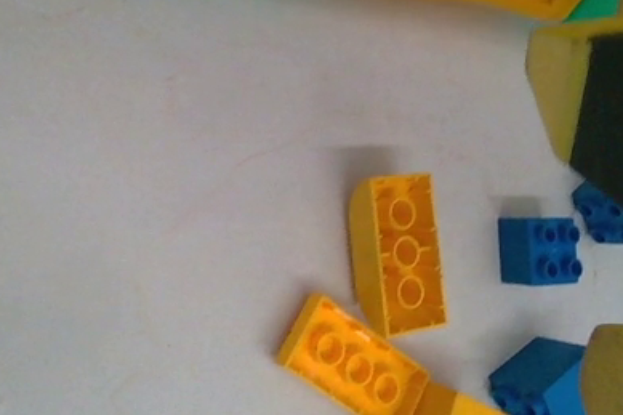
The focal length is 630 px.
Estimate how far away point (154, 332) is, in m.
0.23
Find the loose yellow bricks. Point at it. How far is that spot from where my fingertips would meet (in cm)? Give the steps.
Where the fingertips would meet: pixel (266, 360), depth ≈ 9.4 cm
Loose yellow bricks: pixel (399, 252), depth ≈ 26.6 cm
Ahead = object depth - fingertip depth = 26.6 - 9.4 = 17.2 cm
Right of the fingertips ≈ 5.9 cm
Down from the fingertips ≈ 1.9 cm
Distance = √(ahead² + right² + down²) = √(17.2² + 5.9² + 1.9²) = 18.3 cm
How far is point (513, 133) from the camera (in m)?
0.32
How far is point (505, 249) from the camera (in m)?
0.31
